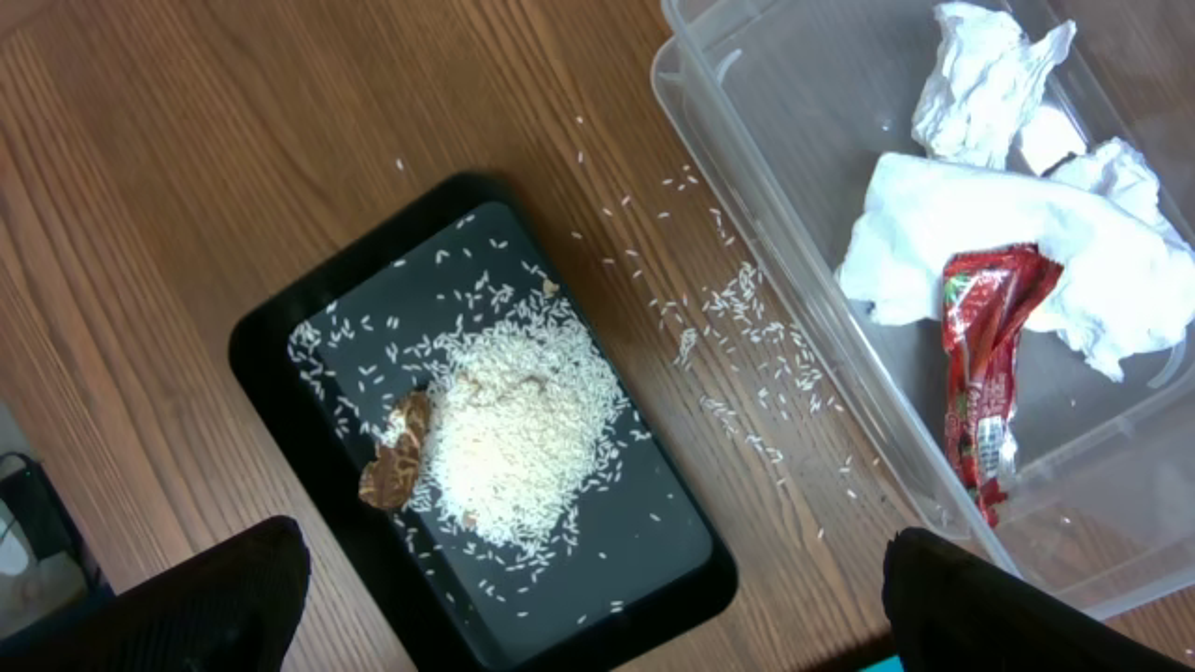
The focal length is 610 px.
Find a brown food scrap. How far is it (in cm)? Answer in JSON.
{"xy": [393, 473], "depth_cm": 34.8}
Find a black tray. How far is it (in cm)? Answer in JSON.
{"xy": [648, 560], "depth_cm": 36.0}
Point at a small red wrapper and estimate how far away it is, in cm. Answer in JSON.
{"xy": [998, 282], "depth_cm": 29.5}
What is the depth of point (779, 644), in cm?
35.8
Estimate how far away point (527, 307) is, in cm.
35.4
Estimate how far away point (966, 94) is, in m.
0.298
